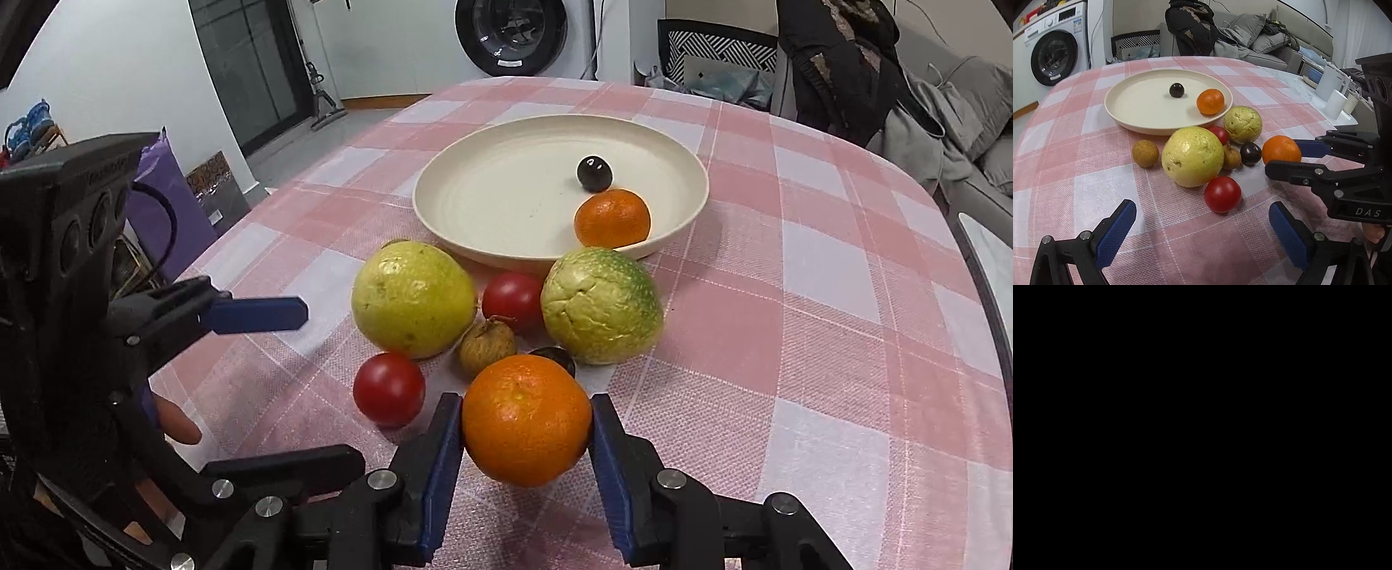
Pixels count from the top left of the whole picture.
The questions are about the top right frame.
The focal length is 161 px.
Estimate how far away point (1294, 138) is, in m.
0.232
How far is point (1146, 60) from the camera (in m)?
0.410
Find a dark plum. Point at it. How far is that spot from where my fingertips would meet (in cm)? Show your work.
Where the fingertips would meet: pixel (1201, 196), depth ≈ 13.1 cm
Dark plum: pixel (1250, 153), depth ≈ 16.8 cm
Forward = object depth - fingertip depth = 16.8 - 13.1 = 3.7 cm
Right of the fingertips ≈ 5.3 cm
Down from the fingertips ≈ -3.5 cm
Distance = √(forward² + right² + down²) = √(3.7² + 5.3² + (-3.5)²) = 7.4 cm
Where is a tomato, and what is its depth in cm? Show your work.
Location: (1222, 194)
Opposite edges: (1209, 182), (1235, 208)
Apparent size = √((1235 - 1209)² + (208 - 182)²) = 37 px
Real size ≈ 3.0 cm
Distance = focal length · real size / apparent size = 161 · 3.0 / 37 = 13.1 cm
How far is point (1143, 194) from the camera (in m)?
0.140
